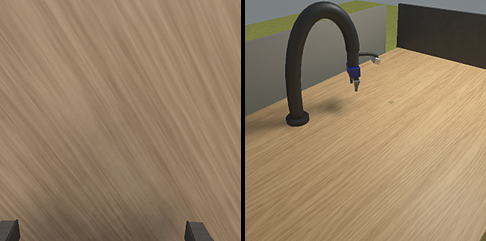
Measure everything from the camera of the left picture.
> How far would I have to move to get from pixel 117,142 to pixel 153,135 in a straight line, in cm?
roughly 2.5 centimetres
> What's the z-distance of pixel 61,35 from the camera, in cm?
roughly 16.5 centimetres
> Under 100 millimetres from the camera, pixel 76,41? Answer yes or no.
no
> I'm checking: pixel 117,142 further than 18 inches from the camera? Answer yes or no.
no
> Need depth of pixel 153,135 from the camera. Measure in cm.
roughly 19.1 centimetres
